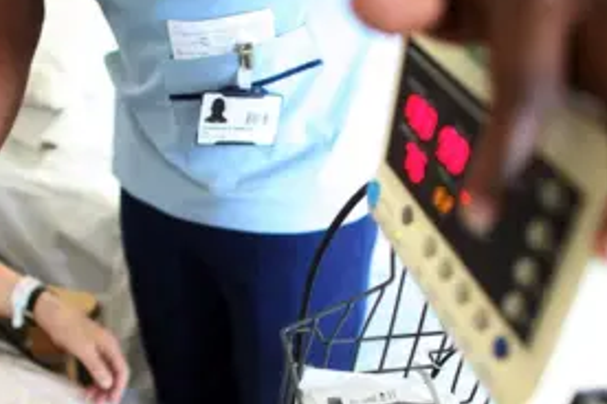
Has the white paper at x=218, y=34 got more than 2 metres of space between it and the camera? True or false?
False

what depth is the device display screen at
0.771 metres

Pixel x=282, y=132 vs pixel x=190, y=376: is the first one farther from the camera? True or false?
False

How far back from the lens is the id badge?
1.209 metres

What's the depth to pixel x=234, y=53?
1.180 metres

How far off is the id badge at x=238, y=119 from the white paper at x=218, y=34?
0.089 metres

